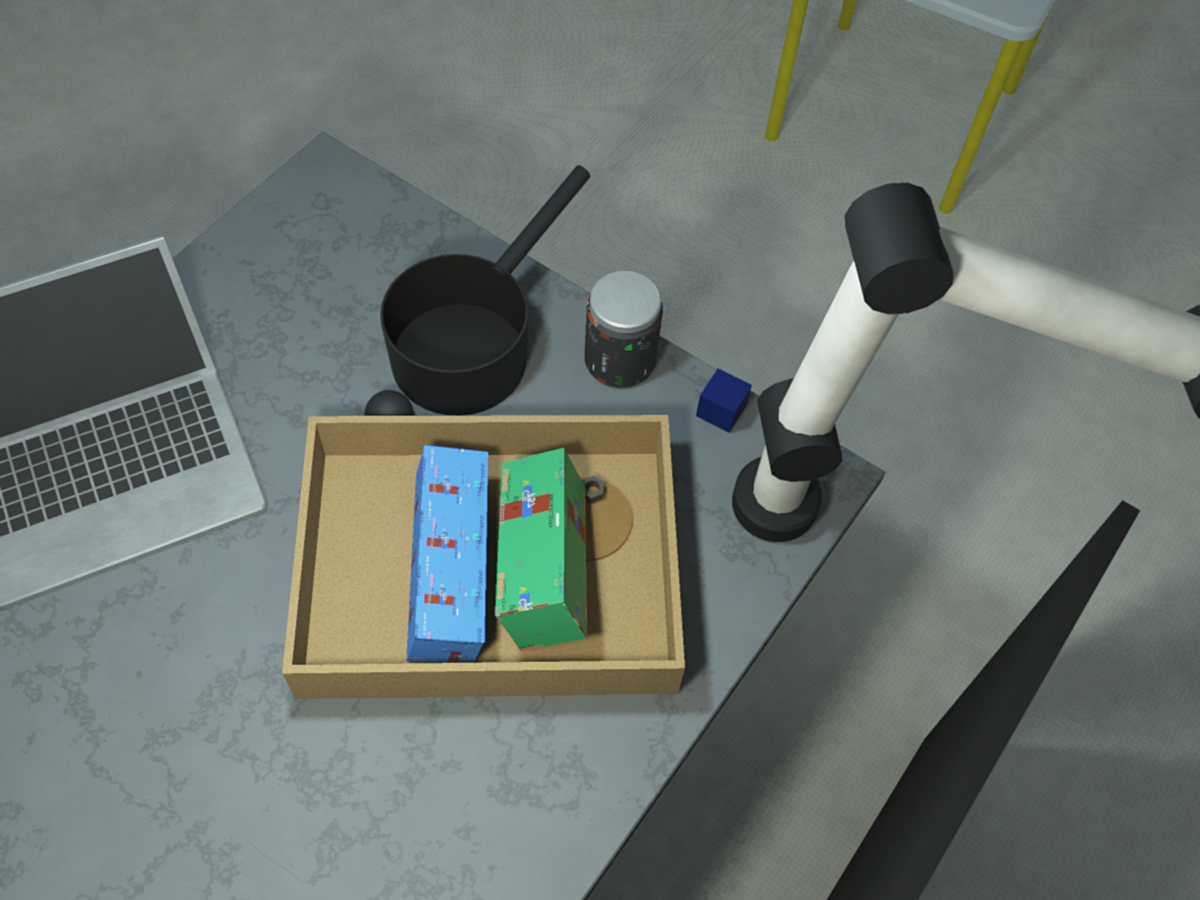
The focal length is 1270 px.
how far away is point [27, 358] from the camera in this shot
Options: 0.77 m | 0.42 m | 2.56 m | 1.40 m
1.40 m
Can you tell how far the laptop at [109, 423] is from the camera?
Options: 0.64 m | 0.97 m | 2.22 m | 1.47 m
1.47 m
Compare the box at [542, 551] with point [1111, 885]: which one is closer to the camera?
Options: point [1111, 885] | the box at [542, 551]
the box at [542, 551]
How far away from the viewer does the nut at [596, 484] sit?
Options: 1.45 m | 0.77 m
1.45 m
What's the straight distance from the box at [542, 551] over to the nut at [596, 484]?
Options: 0.10 m | 0.17 m
0.17 m
Can you tell if point [844, 374] is more than 2 m away from the camera?
Options: Yes | No
No
Say which is more distant from the camera: point [694, 177] or point [85, 268].
Options: point [694, 177] | point [85, 268]
point [694, 177]
For this image, is point [43, 244] less than 4.8 m away from the camera?
Options: No | Yes
Yes
